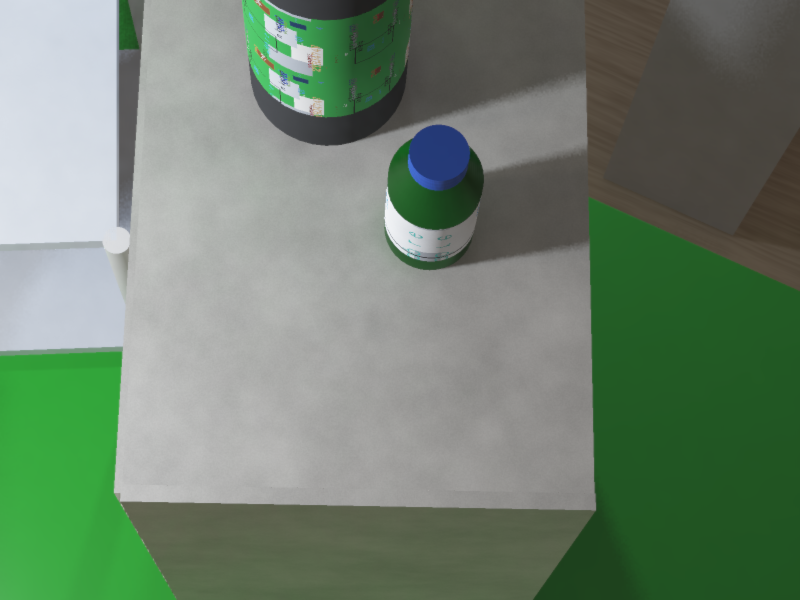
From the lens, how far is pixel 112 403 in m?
1.550

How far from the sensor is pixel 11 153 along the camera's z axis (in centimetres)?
131.2

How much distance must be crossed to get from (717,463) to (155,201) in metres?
0.718

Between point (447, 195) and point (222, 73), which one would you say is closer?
point (447, 195)

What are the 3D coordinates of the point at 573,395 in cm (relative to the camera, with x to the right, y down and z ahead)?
(9.3, 5.1, 96.6)

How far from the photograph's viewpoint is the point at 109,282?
5.142ft

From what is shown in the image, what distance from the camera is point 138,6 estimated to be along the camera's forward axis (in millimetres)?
1534

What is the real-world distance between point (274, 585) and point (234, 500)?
27.9 cm

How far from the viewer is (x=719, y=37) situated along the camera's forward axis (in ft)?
6.887

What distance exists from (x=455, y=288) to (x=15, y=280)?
687 mm

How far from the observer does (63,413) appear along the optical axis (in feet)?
5.071

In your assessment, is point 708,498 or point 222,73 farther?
point 708,498

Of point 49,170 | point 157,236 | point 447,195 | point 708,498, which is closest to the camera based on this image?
point 447,195

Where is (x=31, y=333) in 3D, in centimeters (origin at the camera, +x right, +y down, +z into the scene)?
(-31.7, 2.9, 155.1)

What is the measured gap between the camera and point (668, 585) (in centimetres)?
151.8

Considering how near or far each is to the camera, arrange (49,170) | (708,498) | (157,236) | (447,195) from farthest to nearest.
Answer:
(708,498) → (49,170) → (157,236) → (447,195)

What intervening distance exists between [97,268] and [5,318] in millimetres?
89

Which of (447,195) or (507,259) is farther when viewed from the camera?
(507,259)

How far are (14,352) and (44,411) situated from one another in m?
0.057

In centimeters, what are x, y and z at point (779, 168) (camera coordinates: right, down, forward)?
(55.0, -19.1, 261.9)

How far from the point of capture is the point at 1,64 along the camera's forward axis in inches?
52.49

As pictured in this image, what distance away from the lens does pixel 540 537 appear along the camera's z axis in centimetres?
102.5

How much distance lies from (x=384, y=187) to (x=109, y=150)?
0.379 meters
